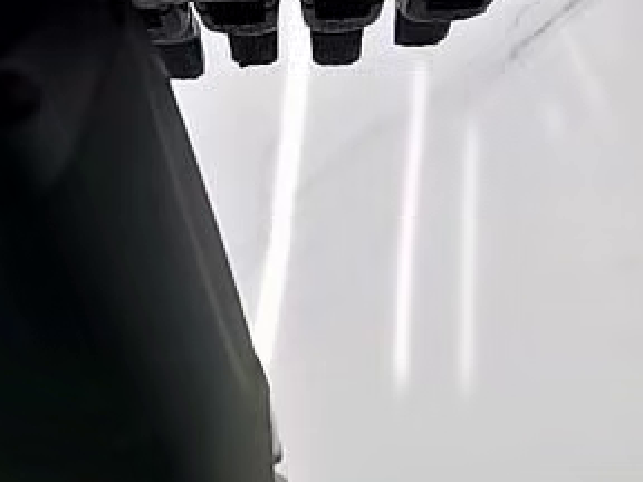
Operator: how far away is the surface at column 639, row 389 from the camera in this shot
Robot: 20.1 inches
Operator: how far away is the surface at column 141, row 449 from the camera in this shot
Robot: 2.4 inches
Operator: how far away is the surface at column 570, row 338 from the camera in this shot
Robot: 21.3 inches
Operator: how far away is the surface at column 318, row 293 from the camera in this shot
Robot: 25.8 inches
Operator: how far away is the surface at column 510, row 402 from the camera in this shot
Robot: 21.6 inches
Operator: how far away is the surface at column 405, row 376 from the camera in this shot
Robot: 23.4 inches
